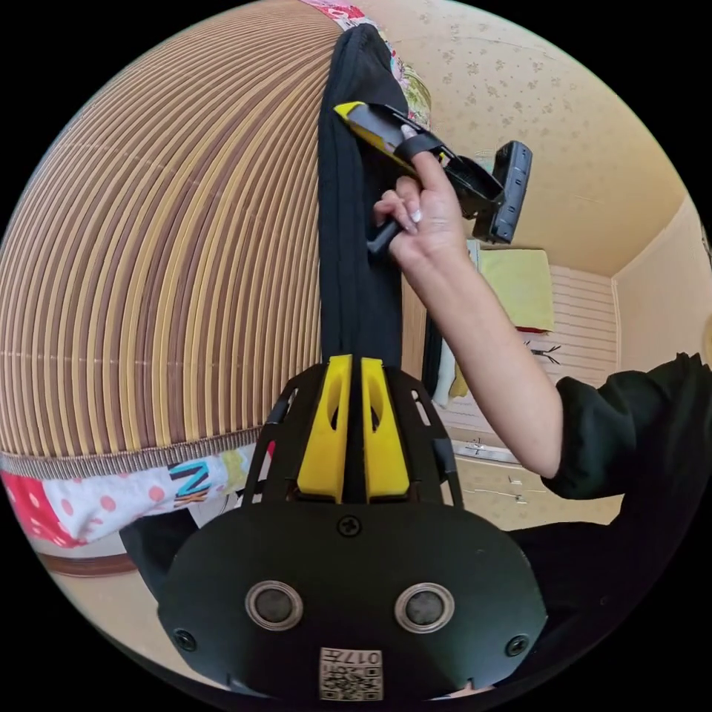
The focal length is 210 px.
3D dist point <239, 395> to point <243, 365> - 1.1 inches
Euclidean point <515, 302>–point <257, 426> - 110.1 inches
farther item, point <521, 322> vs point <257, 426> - point <521, 322>
